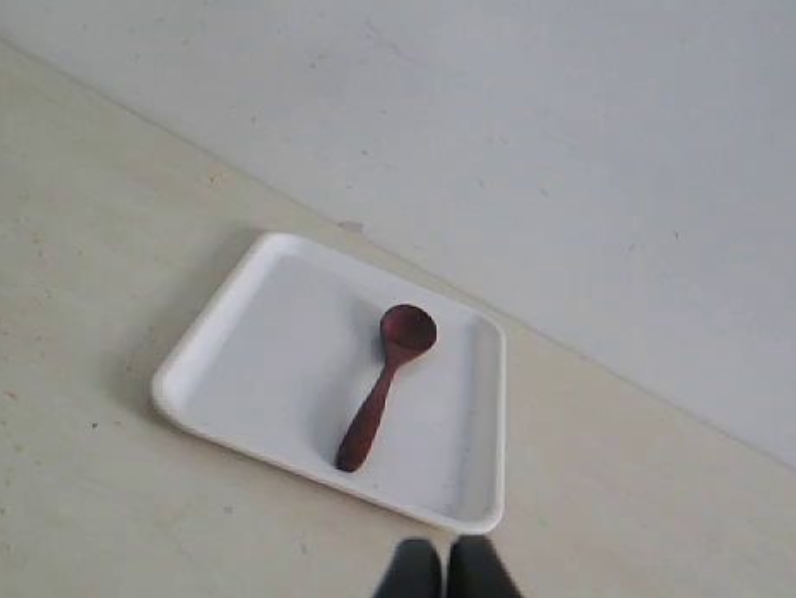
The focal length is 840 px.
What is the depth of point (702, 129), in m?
0.59
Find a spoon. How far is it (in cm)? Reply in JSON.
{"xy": [408, 329], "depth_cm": 57.4}
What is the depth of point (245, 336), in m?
0.51
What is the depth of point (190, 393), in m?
0.45
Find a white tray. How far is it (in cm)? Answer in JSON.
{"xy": [271, 374], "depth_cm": 49.1}
